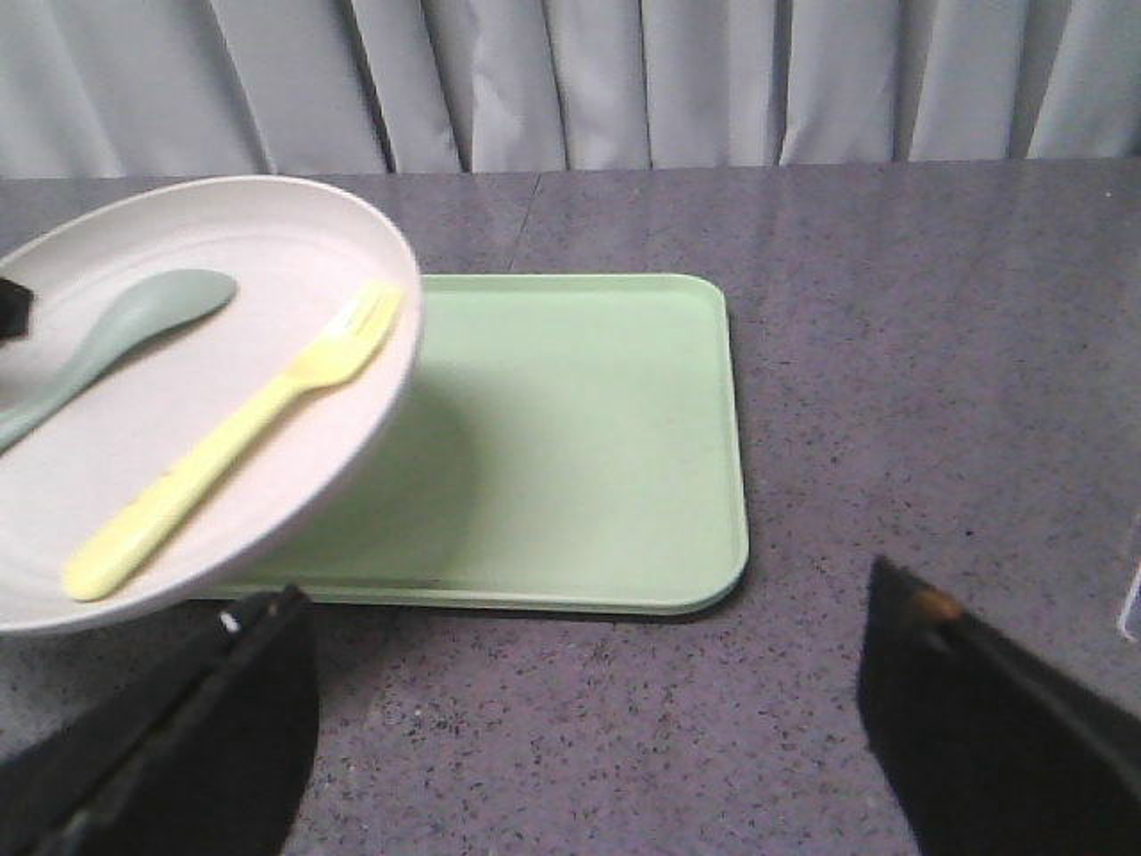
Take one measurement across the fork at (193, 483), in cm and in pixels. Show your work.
Physical size ≈ 16.3 cm
Endpoints: (70, 596), (401, 293)
Size in pixels = √((401 - 70)² + (596 - 293)²) = 449 px
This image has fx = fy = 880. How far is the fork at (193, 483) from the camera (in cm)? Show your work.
Depth = focal length · physical size / size in pixels = 880 · 16.3 / 449 = 31.9 cm
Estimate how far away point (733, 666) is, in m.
0.33
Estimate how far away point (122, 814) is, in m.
0.07
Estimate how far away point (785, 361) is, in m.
0.48
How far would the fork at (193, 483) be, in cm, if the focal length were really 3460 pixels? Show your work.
Depth = focal length · physical size / size in pixels = 3460 · 16.3 / 449 = 125.6 cm
